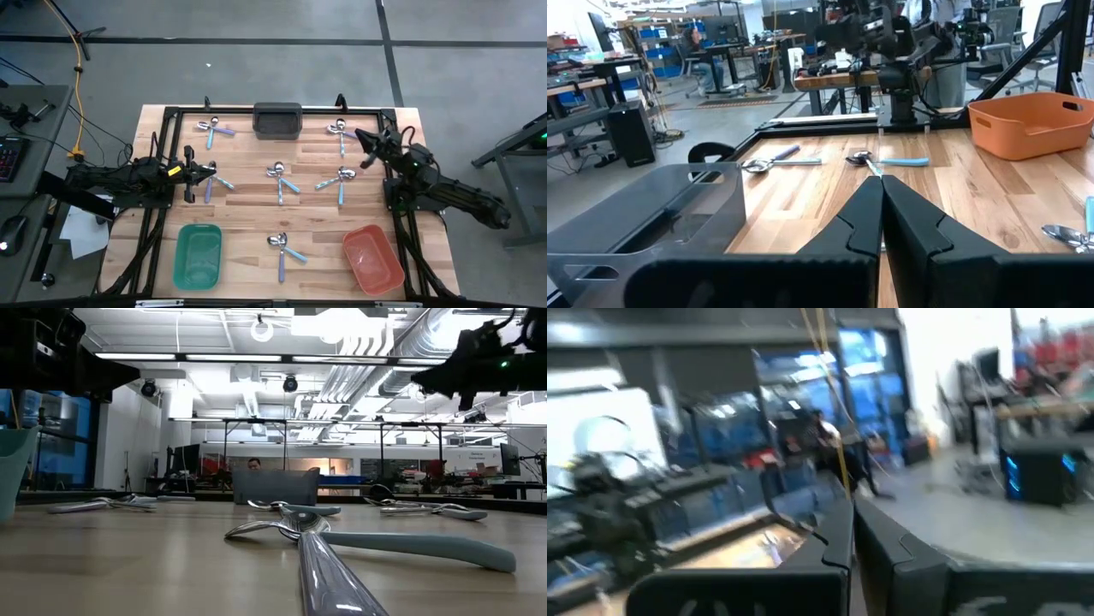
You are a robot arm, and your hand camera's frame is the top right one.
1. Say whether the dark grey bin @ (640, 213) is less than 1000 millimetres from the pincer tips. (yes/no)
yes
